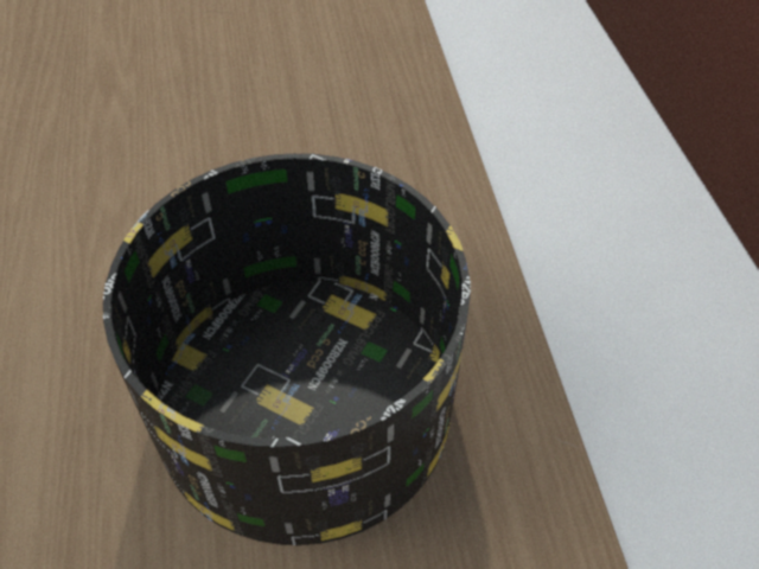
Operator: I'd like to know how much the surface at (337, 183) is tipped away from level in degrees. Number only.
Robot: 90
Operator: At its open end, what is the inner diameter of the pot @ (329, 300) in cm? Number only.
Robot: 12
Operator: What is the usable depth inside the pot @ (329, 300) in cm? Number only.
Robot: 8
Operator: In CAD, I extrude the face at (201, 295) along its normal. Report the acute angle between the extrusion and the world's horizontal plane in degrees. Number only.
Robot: 1
